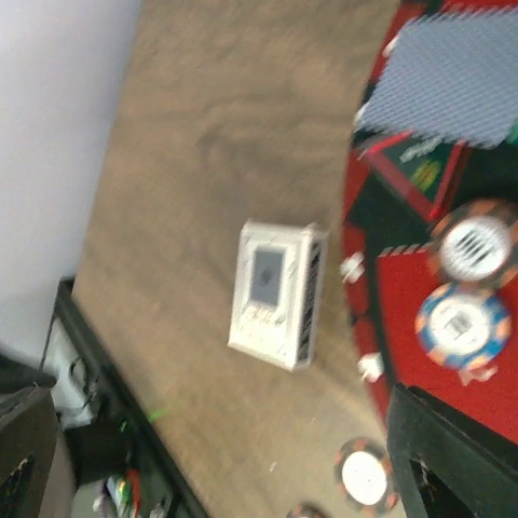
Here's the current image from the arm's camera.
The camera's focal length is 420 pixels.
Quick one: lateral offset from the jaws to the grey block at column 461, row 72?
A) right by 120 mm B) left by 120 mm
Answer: A
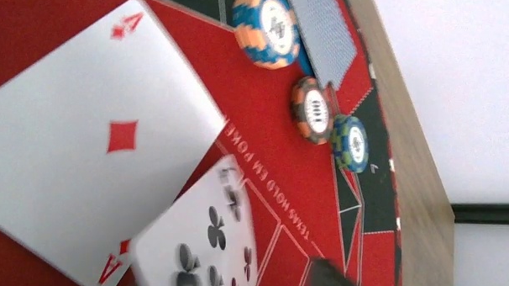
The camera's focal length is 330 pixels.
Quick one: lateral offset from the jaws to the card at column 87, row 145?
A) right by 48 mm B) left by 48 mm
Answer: B
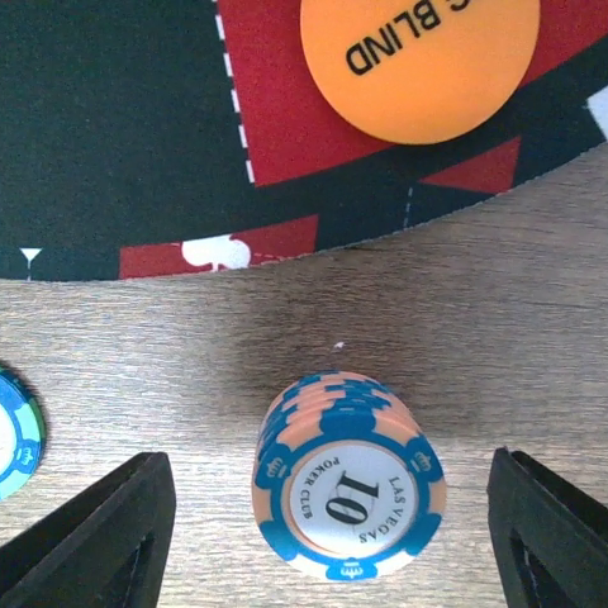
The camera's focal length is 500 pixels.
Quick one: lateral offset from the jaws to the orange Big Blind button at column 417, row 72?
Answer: right by 18 mm
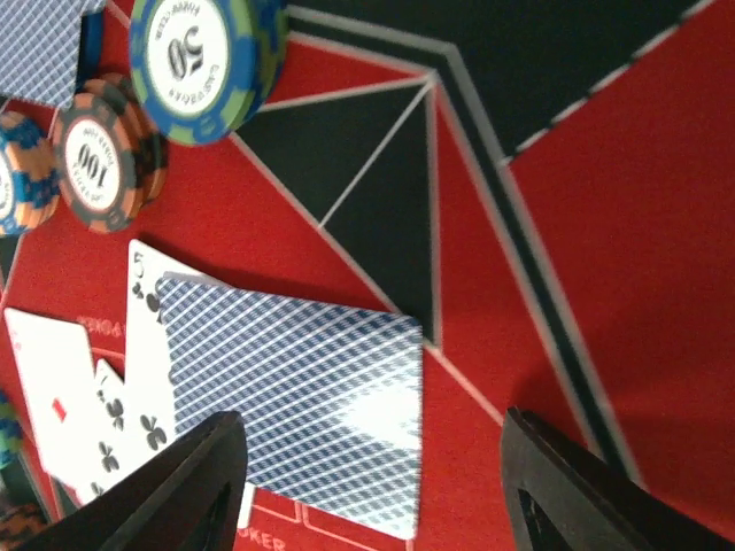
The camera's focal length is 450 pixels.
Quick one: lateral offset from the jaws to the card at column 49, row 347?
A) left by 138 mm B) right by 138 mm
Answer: A
